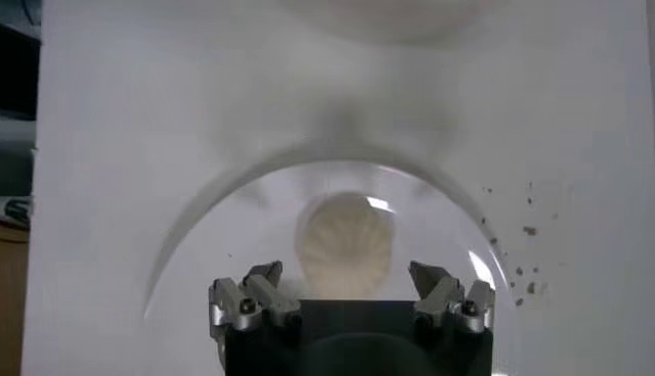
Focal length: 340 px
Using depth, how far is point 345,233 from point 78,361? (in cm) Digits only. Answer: 24.1
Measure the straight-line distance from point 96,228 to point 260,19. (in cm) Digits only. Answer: 22.9
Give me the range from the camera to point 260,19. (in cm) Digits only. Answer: 30.3
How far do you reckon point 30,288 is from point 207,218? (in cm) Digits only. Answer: 15.0
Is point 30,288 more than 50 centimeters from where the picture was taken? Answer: No
